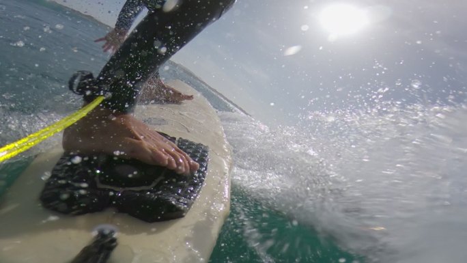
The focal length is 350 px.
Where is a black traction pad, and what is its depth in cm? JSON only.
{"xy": [124, 185], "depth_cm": 62.1}
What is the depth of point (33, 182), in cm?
60.4
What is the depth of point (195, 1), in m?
0.654
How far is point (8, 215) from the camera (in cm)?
53.1
